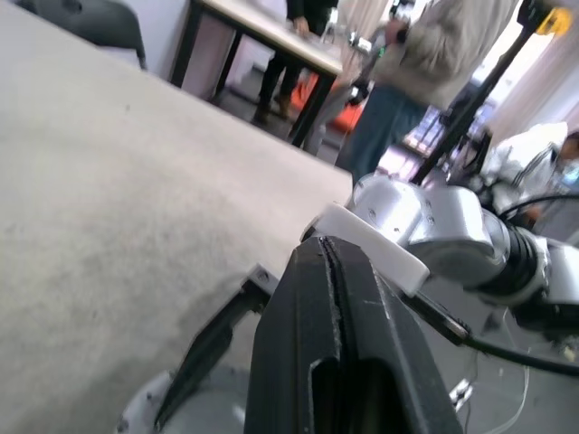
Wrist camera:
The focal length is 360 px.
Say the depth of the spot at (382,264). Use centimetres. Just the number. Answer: 15.5
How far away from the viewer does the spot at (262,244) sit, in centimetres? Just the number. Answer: 35.5
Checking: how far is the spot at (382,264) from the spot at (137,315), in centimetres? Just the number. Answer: 16.5
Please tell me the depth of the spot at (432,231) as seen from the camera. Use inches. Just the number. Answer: 8.9
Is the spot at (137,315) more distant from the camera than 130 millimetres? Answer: yes
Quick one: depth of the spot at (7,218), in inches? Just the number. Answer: 9.7
